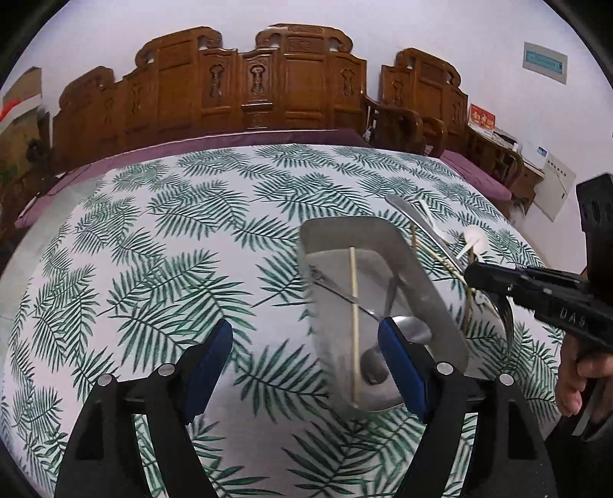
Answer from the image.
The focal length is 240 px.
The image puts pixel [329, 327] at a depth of 23.0 centimetres.
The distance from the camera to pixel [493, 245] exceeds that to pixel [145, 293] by 12.3 centimetres.
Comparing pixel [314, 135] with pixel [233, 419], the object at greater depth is pixel [314, 135].
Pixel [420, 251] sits 32.8 centimetres from the camera.
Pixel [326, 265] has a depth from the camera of 28.9 centimetres.
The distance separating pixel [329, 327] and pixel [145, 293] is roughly 22.3 centimetres.
